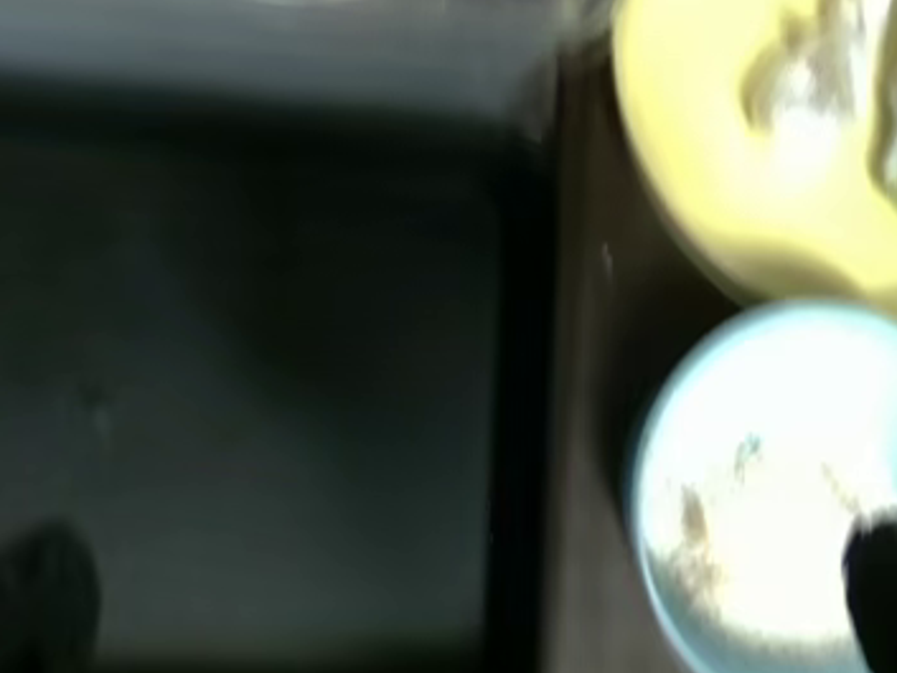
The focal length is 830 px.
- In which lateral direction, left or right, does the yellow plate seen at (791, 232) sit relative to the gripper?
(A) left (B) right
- (B)
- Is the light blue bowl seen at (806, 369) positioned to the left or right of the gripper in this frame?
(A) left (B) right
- (B)
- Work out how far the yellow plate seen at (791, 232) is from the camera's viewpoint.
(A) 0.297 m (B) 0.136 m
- (A)
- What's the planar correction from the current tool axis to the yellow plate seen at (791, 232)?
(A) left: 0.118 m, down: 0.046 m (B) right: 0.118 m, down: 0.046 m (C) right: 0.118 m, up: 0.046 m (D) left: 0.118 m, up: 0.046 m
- (B)
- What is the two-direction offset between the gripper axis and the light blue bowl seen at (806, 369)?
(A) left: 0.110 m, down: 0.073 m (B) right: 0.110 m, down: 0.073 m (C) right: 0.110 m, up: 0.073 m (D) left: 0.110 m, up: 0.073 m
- (B)
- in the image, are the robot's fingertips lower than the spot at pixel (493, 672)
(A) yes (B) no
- (B)
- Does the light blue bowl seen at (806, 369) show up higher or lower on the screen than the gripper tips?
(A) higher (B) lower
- (A)
